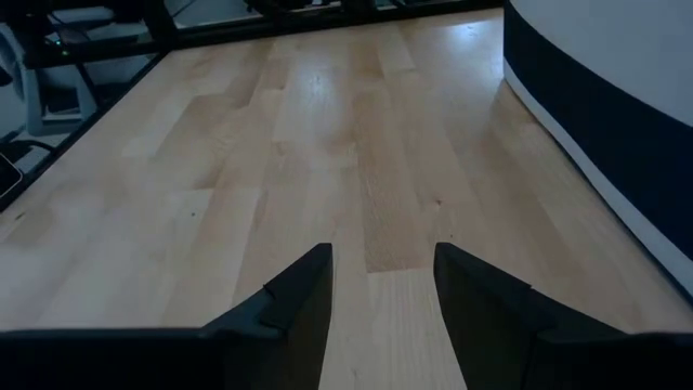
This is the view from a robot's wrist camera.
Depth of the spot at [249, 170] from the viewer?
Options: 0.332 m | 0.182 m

0.332 m

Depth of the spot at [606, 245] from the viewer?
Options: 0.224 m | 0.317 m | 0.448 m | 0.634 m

0.224 m

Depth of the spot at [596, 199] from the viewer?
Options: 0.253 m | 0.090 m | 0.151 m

0.253 m

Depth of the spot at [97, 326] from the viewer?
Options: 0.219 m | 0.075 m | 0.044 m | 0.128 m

0.219 m

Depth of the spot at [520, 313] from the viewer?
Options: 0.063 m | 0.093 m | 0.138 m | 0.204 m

0.063 m

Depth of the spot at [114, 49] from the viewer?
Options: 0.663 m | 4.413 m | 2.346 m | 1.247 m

0.663 m

